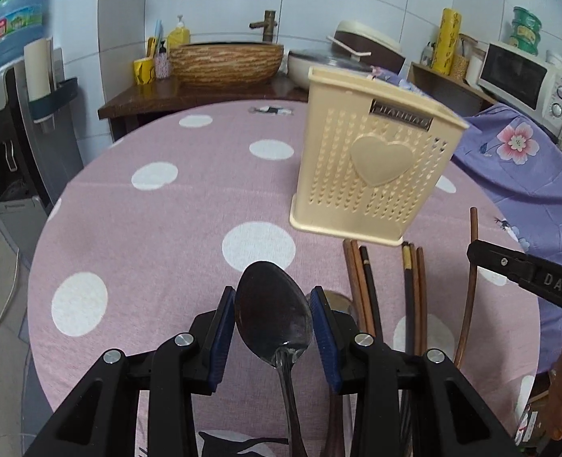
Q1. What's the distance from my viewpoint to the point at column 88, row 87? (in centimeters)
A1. Looks like 51.6 cm.

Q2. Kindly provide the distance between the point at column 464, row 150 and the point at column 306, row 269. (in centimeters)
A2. ~69.5 cm

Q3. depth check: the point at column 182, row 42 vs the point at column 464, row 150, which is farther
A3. I'd go with the point at column 182, row 42.

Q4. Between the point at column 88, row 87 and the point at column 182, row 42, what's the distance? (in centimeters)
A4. About 43.2 cm apart.

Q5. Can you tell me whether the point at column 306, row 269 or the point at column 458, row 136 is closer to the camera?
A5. Closer: the point at column 458, row 136

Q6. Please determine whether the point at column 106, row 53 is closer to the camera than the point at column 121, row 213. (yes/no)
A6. No.

